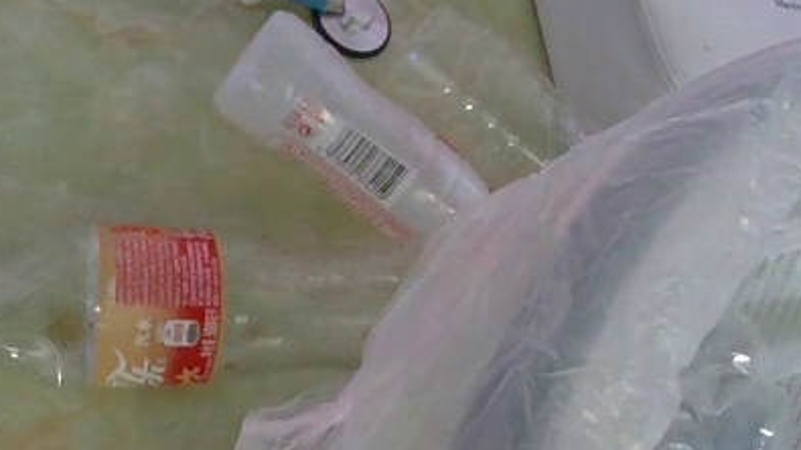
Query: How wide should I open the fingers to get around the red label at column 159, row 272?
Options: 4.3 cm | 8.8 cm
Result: 4.3 cm
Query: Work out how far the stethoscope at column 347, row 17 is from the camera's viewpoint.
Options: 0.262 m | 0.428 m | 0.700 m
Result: 0.428 m
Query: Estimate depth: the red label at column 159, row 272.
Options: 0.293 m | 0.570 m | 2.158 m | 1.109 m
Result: 0.293 m
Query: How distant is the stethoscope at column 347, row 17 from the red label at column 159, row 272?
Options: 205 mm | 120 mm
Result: 205 mm
